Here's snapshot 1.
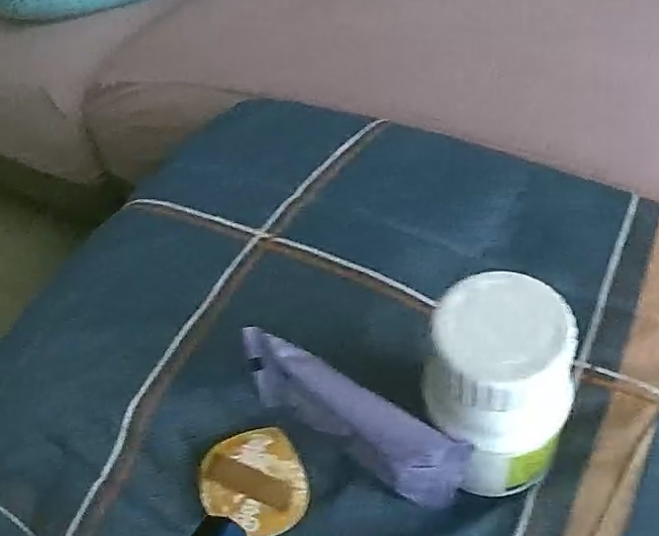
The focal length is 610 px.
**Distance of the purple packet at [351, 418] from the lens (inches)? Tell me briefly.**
The depth is 9.1 inches.

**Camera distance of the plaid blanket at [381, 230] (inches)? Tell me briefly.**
Its depth is about 14.4 inches.

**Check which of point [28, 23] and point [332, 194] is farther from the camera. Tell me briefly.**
Point [28, 23] is further away.

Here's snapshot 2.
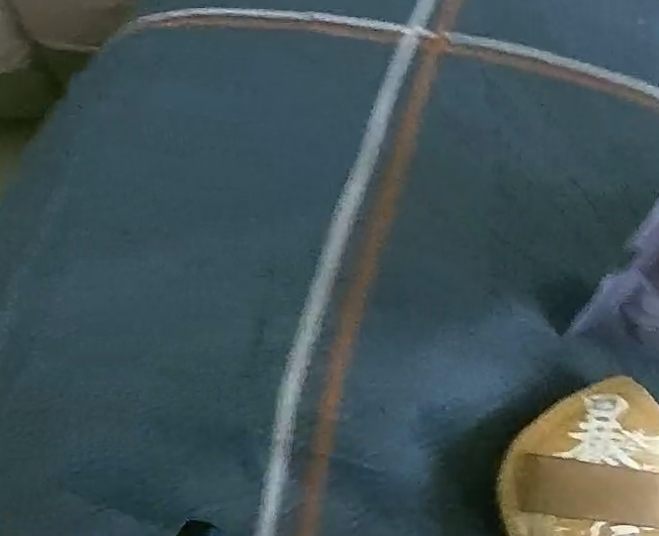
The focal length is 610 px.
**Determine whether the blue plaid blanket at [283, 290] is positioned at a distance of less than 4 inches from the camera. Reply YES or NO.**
NO

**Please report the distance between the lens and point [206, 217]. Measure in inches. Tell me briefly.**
Estimated at 6.8 inches.

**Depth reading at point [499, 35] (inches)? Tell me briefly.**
Roughly 7.8 inches from the viewpoint.

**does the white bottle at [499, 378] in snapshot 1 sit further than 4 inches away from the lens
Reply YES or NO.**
YES

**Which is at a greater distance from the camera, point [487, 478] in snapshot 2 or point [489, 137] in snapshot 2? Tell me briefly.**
Point [489, 137] in snapshot 2, I'd say.

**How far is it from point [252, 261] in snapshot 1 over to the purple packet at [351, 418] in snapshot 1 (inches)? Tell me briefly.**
approx 5.9 inches

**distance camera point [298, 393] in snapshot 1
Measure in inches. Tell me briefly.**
Roughly 10.0 inches.

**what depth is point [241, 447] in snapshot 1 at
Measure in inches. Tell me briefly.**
Close to 10.7 inches.

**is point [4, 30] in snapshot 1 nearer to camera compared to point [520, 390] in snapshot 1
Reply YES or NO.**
NO

